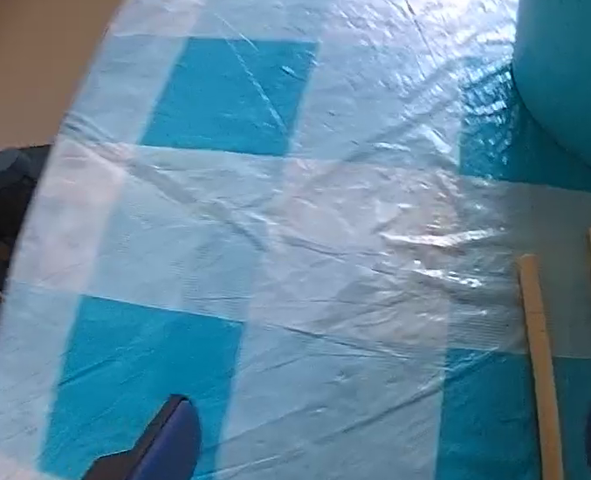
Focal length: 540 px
Q1. I'm wondering how far the blue-and-white checked table @ (306, 108) is from the surface at (510, 77). Report lengths in centimetres. No need to be exact. Digits only.
A1. 8

Q2. For this image, determine the depth of the blue-and-white checked table @ (306, 108). Report lengths in centimetres. No need to be exact. Digits only.
A2. 18

Q3. What depth does the camera see the surface at (279, 151) at in centimetres? No need to be exact. Digits only.
A3. 18

Q4. If you measured from the camera, would the surface at (473, 314) or the surface at (97, 187) be closer?
A4. surface at (473, 314)

Q5. Of the surface at (398, 239) and the surface at (510, 77), which has the smaller depth?
A5. surface at (398, 239)

Q6. How far do you reckon the surface at (517, 45) is from the surface at (473, 314) in centimetres? No need to be exact. Digits only.
A6. 10

